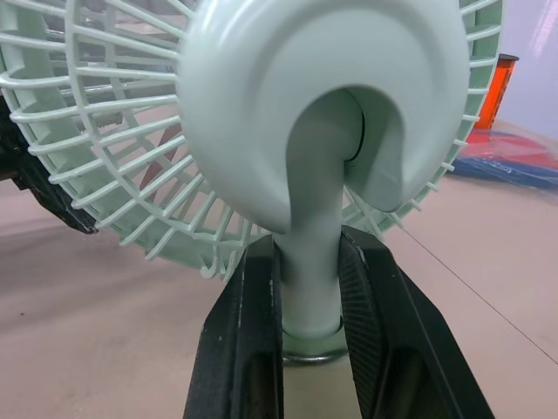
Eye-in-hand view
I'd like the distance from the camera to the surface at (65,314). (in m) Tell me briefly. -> From the lens, the surface at (65,314) is about 0.226 meters away.
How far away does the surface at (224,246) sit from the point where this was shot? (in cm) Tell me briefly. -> From the viewpoint of this photo, the surface at (224,246) is 9.4 centimeters away.
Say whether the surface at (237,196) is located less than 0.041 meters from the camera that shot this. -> no
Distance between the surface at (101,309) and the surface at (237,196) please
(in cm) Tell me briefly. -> A string stretched from the surface at (101,309) to the surface at (237,196) would measure 21.5 centimeters.
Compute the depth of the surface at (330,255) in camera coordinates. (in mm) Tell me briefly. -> Looking through the camera, the surface at (330,255) is about 86 millimeters away.
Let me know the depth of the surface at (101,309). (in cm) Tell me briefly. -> The z-distance from the camera to the surface at (101,309) is 22.9 centimeters.
